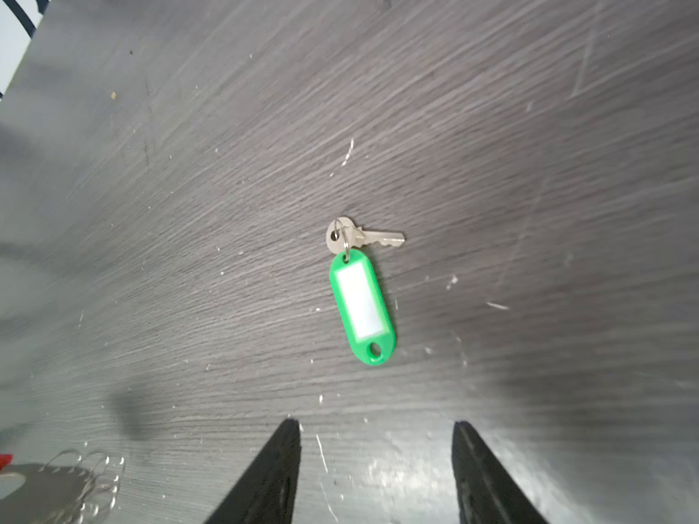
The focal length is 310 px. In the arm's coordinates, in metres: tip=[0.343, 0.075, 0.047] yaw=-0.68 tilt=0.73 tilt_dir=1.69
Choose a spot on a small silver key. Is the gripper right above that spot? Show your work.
Small silver key: at (360, 237)
Going straight down, the gripper lands at: (424, 398)
Gap right in the image ≈ -0.030 m
Gap up in the image ≈ 0.061 m
Image right, in the arm's axes = (cos(yaw), sin(yaw)) = (cos(-0.68), sin(-0.68)) = (0.778, -0.629)
Image up, in the arm's axes = (-sin(yaw), cos(yaw)) = (0.629, 0.778)
Move = gap right × image right + gap up × image up = -0.030 × (0.778, -0.629) + 0.061 × (0.629, 0.778) = (0.015, 0.066) m
Goal = tip + move = (0.343, 0.075) + (0.015, 0.066) = (0.358, 0.141) m
Length of the move = √(0.015² + 0.066²) = 0.068 m
Lined up (within 0.02 m)? 0.068 ≥ 0.02, so no
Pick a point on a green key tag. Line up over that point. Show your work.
Green key tag: at (363, 311)
Going straight down, the gripper lands at: (424, 398)
Gap right in the image ≈ -0.027 m
Gap up in the image ≈ 0.031 m
Image right, in the arm's axes = (cos(yaw), sin(yaw)) = (cos(-0.68), sin(-0.68)) = (0.778, -0.629)
Image up, in the arm's axes = (-sin(yaw), cos(yaw)) = (0.629, 0.778)
Move = gap right × image right + gap up × image up = -0.027 × (0.778, -0.629) + 0.031 × (0.629, 0.778) = (-0.002, 0.041) m
Goal = tip + move = (0.343, 0.075) + (-0.002, 0.041) = (0.341, 0.116) m
Length of the move = √((-0.002)² + 0.041²) = 0.041 m
Lined up already (within 0.02 m)? 0.041 ≥ 0.02, so no
